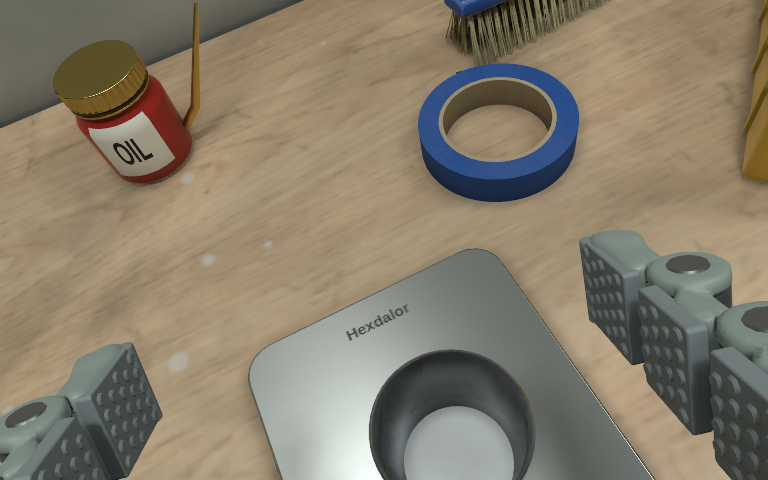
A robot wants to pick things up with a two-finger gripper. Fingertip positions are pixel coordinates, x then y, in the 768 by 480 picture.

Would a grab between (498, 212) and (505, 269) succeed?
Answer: No

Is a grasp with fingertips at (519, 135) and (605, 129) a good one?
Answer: Yes

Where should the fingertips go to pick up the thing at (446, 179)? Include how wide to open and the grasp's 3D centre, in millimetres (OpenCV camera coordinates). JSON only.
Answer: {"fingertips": [[531, 135], [592, 132]], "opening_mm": 42, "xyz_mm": [128, -76, 435]}

